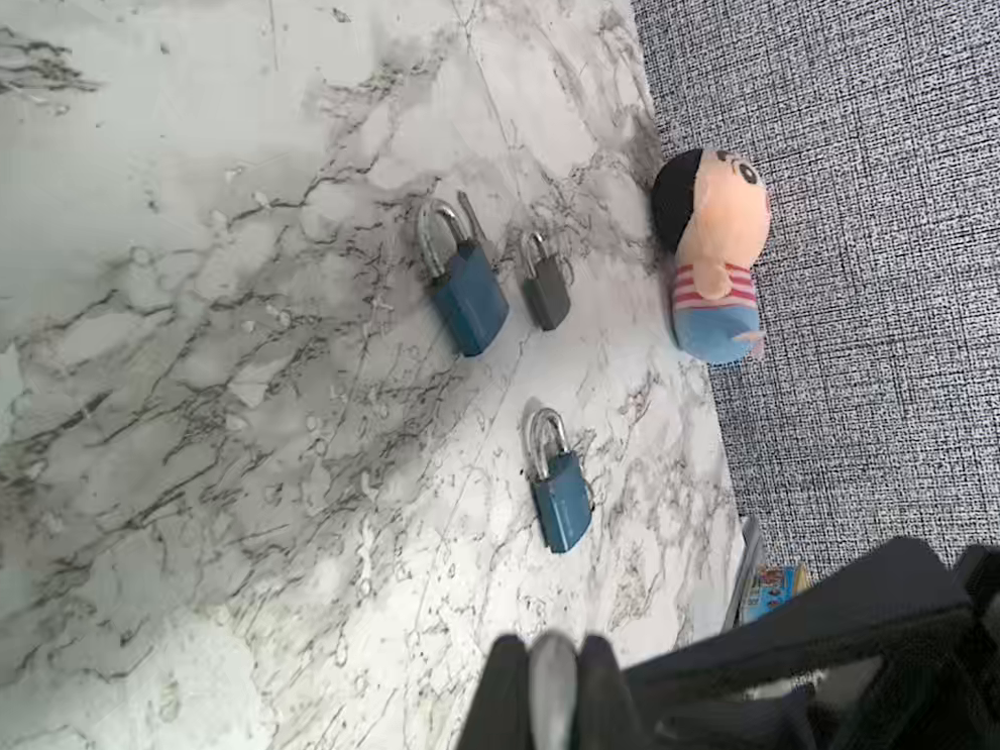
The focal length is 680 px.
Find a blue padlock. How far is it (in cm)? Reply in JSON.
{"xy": [471, 304], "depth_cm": 28.8}
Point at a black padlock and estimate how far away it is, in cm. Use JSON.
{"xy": [546, 270], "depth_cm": 36.9}
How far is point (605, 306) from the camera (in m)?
0.47
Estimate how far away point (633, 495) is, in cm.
44.6
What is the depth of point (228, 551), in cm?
18.3
